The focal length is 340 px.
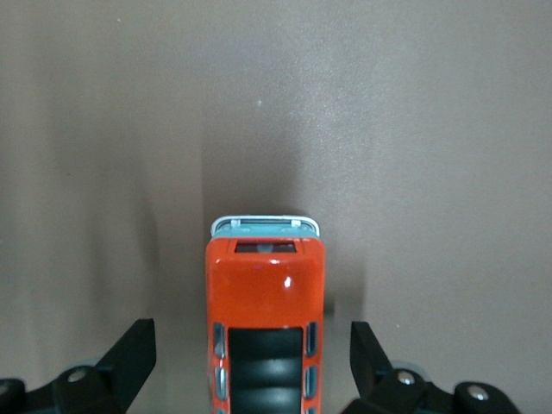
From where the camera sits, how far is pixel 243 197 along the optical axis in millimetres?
164

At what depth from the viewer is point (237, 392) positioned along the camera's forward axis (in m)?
0.12

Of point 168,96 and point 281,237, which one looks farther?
point 168,96

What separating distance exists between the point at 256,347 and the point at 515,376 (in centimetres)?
16.2

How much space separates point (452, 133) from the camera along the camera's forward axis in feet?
0.54

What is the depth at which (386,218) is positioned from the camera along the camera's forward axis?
0.554 ft

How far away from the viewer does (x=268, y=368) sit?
0.401ft

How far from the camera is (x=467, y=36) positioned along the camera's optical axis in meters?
0.16

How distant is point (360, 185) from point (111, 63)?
130 millimetres

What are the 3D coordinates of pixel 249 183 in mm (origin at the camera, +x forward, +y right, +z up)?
(163, -14, 12)

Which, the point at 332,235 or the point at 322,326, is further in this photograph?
the point at 332,235

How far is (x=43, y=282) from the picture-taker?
0.17 m

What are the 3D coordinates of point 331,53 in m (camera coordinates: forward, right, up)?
(0.155, 0.025, 0.072)

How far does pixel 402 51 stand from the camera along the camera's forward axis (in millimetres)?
156

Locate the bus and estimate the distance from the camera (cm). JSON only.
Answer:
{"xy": [266, 285], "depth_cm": 11.8}

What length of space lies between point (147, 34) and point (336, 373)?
0.640 feet

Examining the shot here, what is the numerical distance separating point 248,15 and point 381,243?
0.13 m

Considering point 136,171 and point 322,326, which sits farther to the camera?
point 136,171
